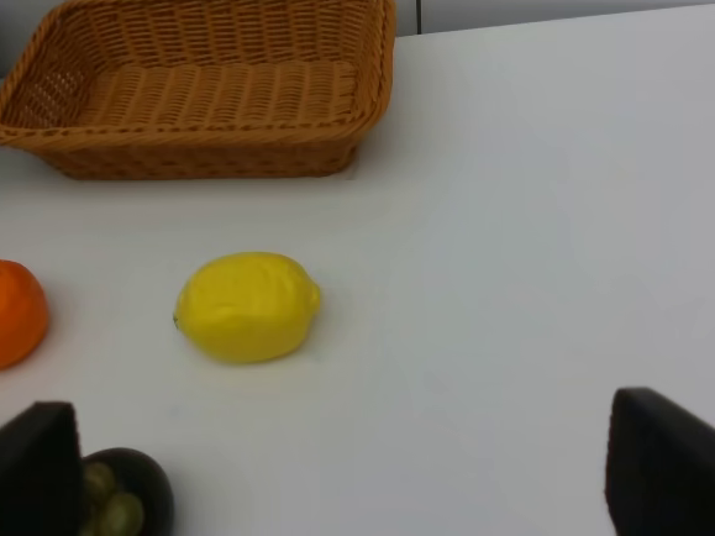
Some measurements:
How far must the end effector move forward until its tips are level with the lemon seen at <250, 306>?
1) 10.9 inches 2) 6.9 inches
1) 10.9 inches
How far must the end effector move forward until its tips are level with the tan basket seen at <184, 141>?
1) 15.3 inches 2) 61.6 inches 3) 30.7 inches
1) 15.3 inches
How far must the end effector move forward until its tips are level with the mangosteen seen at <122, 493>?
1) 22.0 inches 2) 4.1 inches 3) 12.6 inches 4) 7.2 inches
4) 7.2 inches
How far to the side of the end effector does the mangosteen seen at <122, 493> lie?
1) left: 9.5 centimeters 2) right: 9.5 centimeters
1) left: 9.5 centimeters
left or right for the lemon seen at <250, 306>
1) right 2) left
2) left
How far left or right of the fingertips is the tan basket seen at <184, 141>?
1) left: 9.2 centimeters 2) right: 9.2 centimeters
1) left: 9.2 centimeters
